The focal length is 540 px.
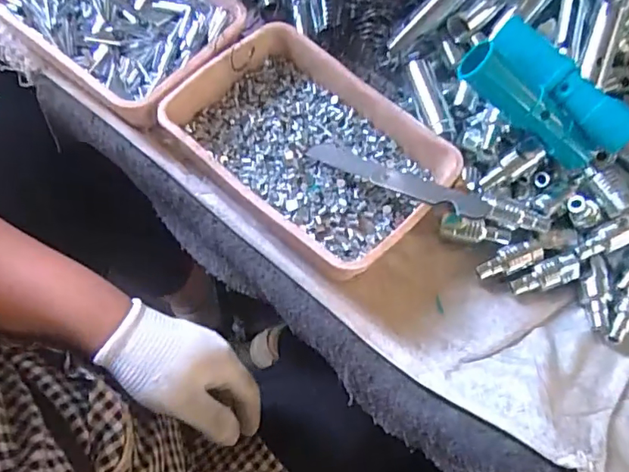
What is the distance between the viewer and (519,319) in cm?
39.6

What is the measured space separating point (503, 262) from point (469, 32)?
0.619 ft

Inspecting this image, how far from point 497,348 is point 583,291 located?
0.083 m

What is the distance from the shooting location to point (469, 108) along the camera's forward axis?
1.427 ft

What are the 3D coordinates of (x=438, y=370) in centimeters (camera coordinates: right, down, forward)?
(8.6, 9.3, 36.9)

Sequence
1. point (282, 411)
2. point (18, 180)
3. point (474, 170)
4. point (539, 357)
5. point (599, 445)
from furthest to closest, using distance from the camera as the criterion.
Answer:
point (18, 180), point (282, 411), point (474, 170), point (539, 357), point (599, 445)

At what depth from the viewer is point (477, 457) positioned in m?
0.349

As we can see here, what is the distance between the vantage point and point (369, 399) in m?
0.380

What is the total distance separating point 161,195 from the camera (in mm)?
442

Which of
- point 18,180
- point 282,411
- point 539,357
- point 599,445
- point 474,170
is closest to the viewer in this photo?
point 599,445

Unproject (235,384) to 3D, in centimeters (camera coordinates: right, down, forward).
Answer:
(-5.9, 11.0, 39.2)

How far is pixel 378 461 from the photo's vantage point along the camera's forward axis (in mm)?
537

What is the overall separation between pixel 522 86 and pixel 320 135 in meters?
0.154

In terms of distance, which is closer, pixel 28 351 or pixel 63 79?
pixel 28 351

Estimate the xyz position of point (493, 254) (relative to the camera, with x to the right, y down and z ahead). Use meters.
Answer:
(0.136, 0.014, 0.409)

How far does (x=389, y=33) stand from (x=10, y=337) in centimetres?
37.8

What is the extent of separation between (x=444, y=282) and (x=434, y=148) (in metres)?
0.103

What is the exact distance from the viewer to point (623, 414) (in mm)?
375

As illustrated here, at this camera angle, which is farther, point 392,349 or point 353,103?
point 353,103

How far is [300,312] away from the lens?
392mm

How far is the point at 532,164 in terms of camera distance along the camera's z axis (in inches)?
16.20

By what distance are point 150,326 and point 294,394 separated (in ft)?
0.557

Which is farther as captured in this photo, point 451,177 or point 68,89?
point 68,89
